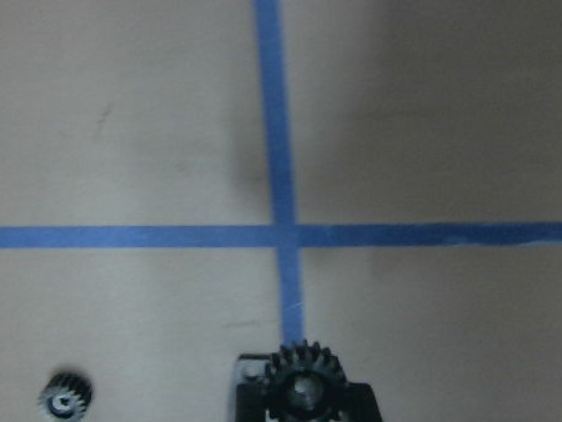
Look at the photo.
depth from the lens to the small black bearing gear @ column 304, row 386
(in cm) 16.3
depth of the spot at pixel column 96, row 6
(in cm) 21.3
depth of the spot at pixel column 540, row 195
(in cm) 22.7
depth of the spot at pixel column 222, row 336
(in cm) 24.9
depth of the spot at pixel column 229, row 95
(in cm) 22.1
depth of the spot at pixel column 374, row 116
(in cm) 22.1
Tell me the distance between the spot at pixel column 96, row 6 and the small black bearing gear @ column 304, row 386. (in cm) 15.4
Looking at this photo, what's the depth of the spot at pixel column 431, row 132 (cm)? 22.2
